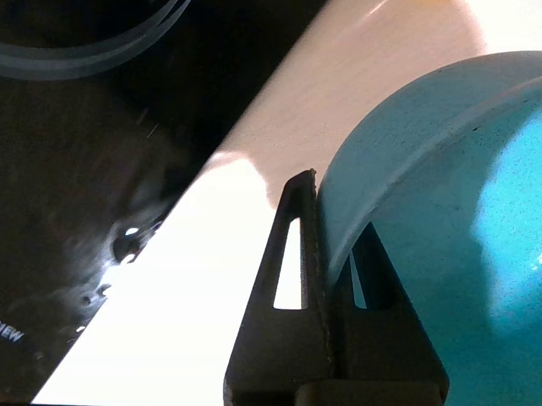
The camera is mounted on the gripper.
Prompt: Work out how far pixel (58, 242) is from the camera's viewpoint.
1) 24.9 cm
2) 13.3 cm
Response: 1

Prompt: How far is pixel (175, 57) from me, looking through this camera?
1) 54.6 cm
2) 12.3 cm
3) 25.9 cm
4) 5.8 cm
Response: 3

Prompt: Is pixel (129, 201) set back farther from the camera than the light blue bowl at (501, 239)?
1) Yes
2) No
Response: 1

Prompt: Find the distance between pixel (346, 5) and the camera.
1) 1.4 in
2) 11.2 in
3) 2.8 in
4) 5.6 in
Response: 2

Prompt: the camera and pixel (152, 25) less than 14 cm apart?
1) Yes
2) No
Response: 2

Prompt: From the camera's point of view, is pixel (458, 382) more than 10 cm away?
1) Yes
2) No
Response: 1

